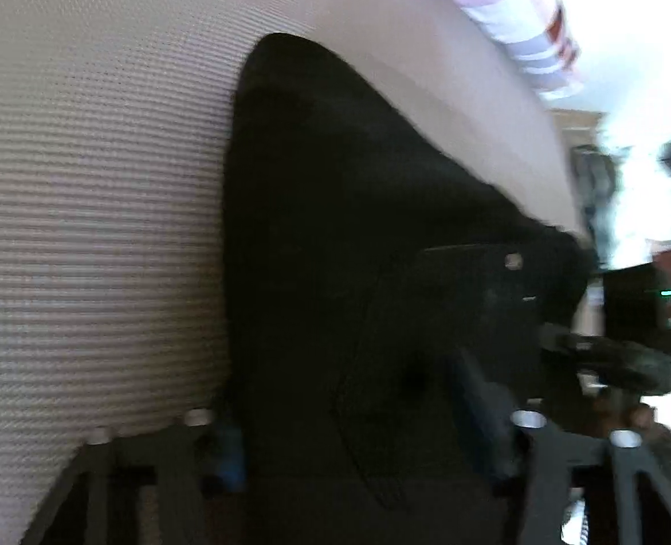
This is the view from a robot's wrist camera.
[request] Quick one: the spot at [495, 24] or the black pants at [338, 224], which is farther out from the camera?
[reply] Given the black pants at [338, 224] and the spot at [495, 24], the farther one from the lens is the spot at [495, 24].
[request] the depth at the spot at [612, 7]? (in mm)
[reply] The estimated depth of the spot at [612, 7] from the camera is 353 millimetres.
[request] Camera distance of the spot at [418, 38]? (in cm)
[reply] The camera is separated from the spot at [418, 38] by 25.8 centimetres.
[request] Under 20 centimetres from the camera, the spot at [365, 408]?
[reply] Yes.
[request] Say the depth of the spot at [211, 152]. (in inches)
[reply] The z-distance from the camera to the spot at [211, 152] is 4.9 inches.
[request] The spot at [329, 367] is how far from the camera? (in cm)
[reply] The distance between the lens and the spot at [329, 367] is 12.6 centimetres.
